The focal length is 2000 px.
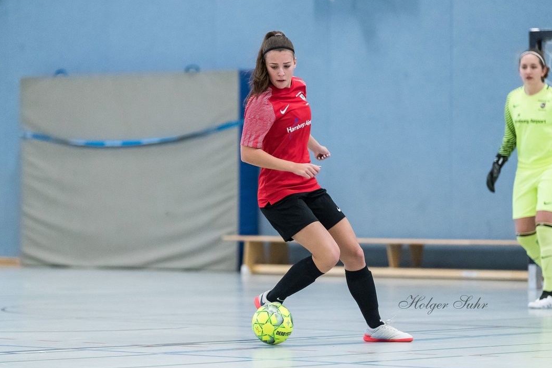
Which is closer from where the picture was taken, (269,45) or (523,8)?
(269,45)

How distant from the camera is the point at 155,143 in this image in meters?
26.6

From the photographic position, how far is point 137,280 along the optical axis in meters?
22.1

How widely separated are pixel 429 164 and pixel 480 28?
5.93 ft

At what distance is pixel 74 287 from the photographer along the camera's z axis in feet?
64.0

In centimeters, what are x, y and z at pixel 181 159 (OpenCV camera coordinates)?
(-125, -33, 2628)

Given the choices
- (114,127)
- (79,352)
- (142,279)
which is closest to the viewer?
(79,352)

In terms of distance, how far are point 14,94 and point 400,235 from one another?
278 inches

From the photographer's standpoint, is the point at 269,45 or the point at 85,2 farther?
the point at 85,2

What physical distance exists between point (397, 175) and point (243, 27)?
312 cm

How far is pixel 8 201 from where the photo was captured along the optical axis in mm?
28824

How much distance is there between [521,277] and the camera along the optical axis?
861 inches

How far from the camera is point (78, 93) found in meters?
27.4

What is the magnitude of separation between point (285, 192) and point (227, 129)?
1569 centimetres

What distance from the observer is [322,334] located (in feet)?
35.8

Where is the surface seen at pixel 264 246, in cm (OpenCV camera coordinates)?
(-14, 80, 2556)

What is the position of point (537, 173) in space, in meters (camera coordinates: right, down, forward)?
(1.98, -0.08, 15.13)

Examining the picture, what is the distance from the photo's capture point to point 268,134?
10.1 metres

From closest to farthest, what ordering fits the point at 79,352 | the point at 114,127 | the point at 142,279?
the point at 79,352 < the point at 142,279 < the point at 114,127

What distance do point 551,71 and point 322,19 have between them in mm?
3694

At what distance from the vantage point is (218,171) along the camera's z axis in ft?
84.5

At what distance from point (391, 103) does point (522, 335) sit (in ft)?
45.3

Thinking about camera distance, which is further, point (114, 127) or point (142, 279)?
point (114, 127)
